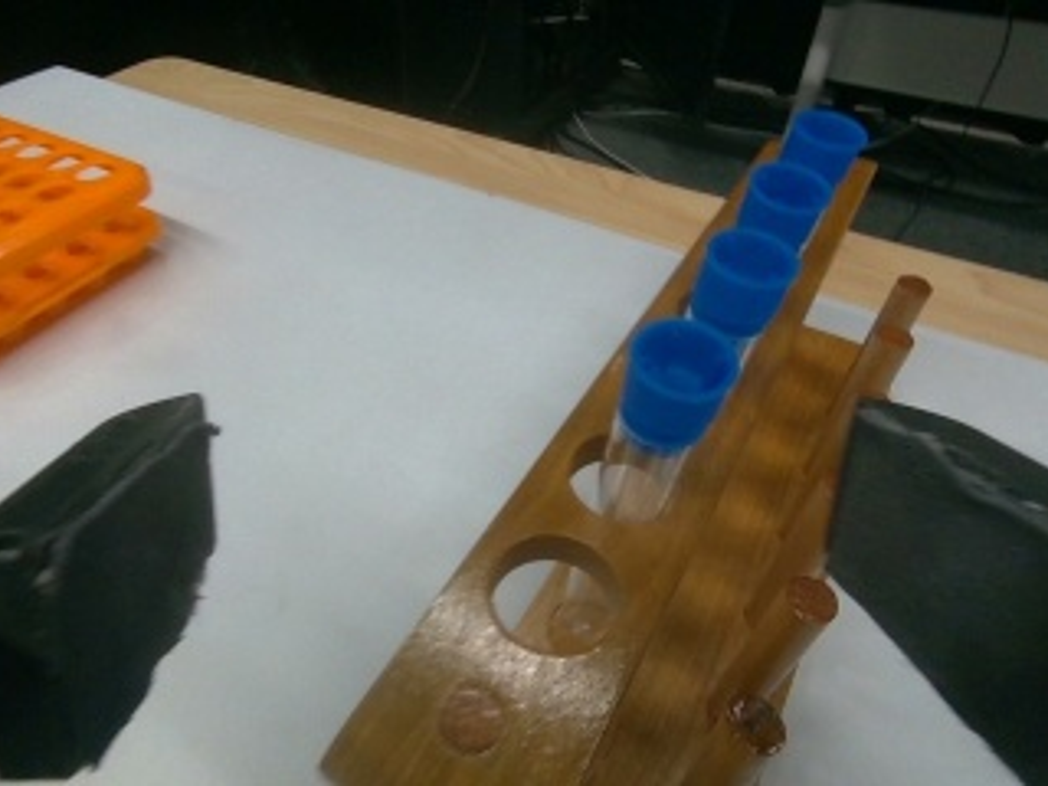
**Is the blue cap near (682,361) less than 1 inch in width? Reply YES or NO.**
YES

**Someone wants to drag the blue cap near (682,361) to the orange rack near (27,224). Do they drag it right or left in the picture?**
left

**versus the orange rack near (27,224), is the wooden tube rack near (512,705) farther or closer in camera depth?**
closer

